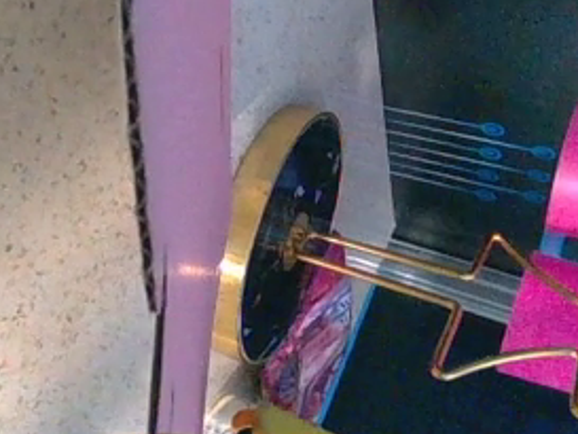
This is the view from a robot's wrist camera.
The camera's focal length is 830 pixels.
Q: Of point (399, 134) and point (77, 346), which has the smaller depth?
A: point (77, 346)
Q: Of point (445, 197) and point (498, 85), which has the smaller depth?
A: point (498, 85)
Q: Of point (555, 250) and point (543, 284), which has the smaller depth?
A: point (543, 284)
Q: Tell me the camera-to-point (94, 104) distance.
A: 284 millimeters
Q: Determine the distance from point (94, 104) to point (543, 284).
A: 363 millimeters
